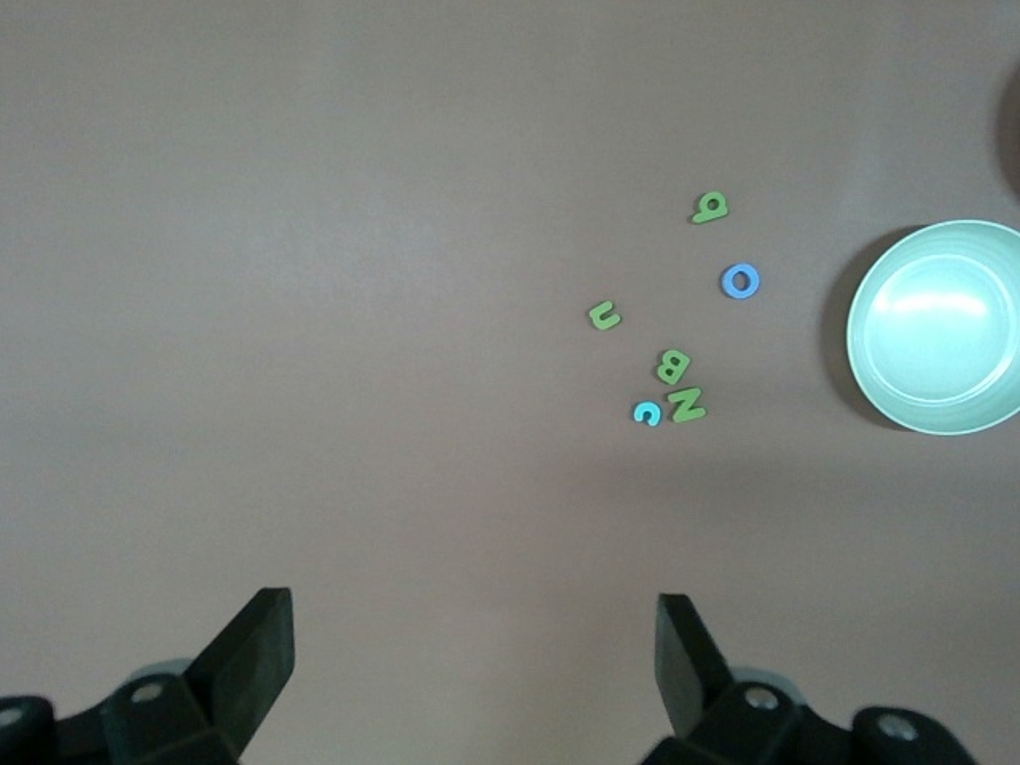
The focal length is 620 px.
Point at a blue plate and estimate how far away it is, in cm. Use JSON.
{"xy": [933, 325], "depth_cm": 58.9}
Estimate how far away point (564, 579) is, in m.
0.640
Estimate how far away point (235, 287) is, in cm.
61.2
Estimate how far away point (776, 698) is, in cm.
10.3
